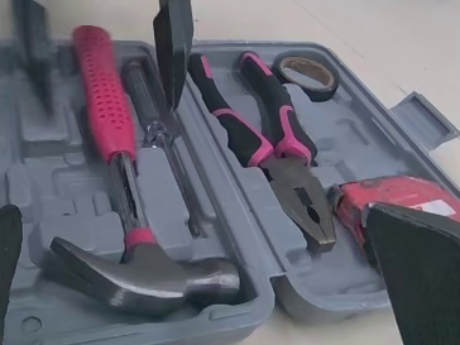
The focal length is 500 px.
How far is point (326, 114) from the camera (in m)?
0.306
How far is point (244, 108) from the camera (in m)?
0.292
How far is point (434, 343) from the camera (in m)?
0.077
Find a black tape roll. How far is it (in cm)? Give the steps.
Position in the image: (292, 66)
Edges: (274, 67), (337, 88)
Apparent size = sqrt((337 - 274)^2 + (88 - 67)^2) = 66 px
True size: about 4.3 cm
Depth = focal length * true size / apparent size = 500 * 4.3 / 66 = 32.6 cm
